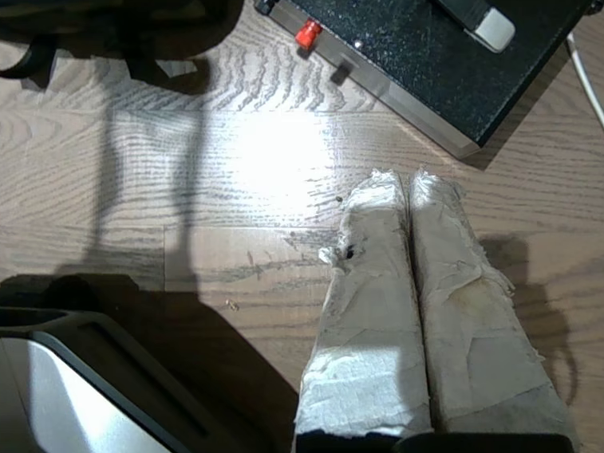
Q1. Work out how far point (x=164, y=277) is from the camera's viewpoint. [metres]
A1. 0.623 metres

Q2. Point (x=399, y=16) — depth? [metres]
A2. 0.424 metres

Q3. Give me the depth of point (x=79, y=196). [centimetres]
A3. 62.9 centimetres

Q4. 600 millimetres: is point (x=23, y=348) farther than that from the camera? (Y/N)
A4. N

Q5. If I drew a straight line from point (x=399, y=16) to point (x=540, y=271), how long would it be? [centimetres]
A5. 32.9 centimetres

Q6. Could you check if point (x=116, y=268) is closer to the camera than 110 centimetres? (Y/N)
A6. Y

